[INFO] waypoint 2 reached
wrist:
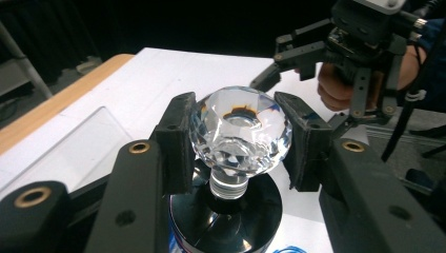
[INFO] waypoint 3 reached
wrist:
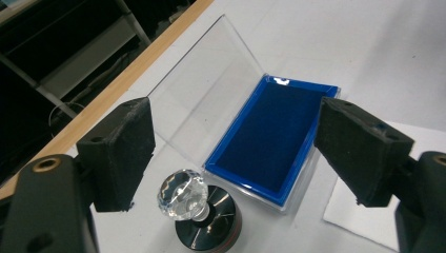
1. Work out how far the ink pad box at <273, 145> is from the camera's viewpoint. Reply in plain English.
Depth: 21.3 centimeters.
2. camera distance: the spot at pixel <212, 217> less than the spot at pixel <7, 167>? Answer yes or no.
yes
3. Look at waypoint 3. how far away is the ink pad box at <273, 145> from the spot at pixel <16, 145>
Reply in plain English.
I get 169.7 centimeters.
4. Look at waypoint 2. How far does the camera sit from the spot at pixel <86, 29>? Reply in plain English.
I'd say 119.6 centimeters.
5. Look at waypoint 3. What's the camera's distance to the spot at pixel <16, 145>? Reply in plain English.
I'd say 133.7 centimeters.
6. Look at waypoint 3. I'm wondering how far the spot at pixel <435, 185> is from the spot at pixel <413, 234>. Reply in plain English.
Best guess: 1.6 centimeters.
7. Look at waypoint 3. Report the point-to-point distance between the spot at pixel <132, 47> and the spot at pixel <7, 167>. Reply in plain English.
About 108.9 centimeters apart.
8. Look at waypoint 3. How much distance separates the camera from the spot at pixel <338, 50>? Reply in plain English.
Close to 28.0 centimeters.
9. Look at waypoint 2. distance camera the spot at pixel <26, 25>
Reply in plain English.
155.2 centimeters.
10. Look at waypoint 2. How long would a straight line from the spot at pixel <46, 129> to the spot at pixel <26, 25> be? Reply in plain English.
They're about 173.2 centimeters apart.
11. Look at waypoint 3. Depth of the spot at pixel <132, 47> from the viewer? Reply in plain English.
The depth is 170.0 centimeters.
